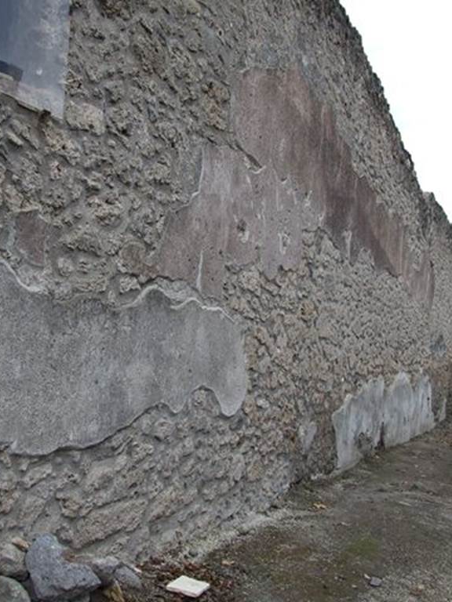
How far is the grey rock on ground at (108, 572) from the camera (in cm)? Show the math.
Opposite edges: (75, 558), (141, 586)
Real span: about 32.1 cm
Span in pixels = sqrt((141 - 75)^2 + (586 - 558)^2) = 72 px
Focal length: about 670 px
Distance = focal length * real span / span in pixels = 670 * 32.1 / 72 = 298.7 cm
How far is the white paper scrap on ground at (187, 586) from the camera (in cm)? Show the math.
Opposite edges: (170, 581), (206, 591)
Real span: about 18.0 cm
Span in pixels = sqrt((206 - 170)^2 + (591 - 581)^2) = 37 px
Distance = focal length * real span / span in pixels = 670 * 18.0 / 37 = 325.9 cm
